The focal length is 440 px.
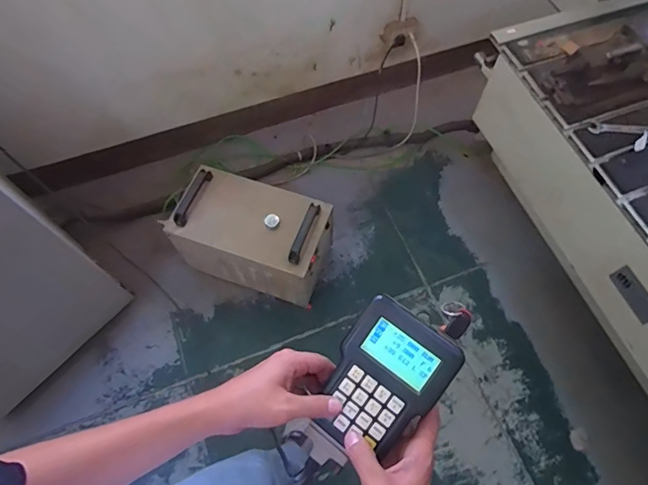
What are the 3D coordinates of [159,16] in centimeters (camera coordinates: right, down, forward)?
(-54.3, -74.8, 145.4)

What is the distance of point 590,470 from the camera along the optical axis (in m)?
1.353

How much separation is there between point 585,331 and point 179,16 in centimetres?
174.2

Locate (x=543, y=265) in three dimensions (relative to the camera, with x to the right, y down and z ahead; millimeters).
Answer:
(802, 84, 1594)

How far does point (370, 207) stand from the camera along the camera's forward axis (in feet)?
5.977

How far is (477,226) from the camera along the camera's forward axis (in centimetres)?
170.9

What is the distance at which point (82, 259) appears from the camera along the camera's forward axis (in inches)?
44.04

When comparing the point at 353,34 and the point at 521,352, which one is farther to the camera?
the point at 353,34

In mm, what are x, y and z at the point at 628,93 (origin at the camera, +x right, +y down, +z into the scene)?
(720, -355, 1017)

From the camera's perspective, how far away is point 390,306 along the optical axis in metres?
0.445

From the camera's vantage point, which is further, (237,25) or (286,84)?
(286,84)

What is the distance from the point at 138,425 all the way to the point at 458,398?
1.273 m

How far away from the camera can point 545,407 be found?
144.0 cm

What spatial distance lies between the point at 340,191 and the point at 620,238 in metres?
1.081

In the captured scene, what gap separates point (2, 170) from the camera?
164.9 cm

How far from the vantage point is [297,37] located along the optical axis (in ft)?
5.267

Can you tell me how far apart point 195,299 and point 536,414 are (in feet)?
3.989

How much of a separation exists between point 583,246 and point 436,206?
28.87 inches

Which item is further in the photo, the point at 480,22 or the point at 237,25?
the point at 480,22

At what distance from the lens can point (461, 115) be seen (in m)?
2.053

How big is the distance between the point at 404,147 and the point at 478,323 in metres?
0.802

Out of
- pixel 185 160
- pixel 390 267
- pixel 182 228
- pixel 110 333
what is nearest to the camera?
pixel 182 228

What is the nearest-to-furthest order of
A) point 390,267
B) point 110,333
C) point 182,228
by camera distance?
point 182,228, point 110,333, point 390,267
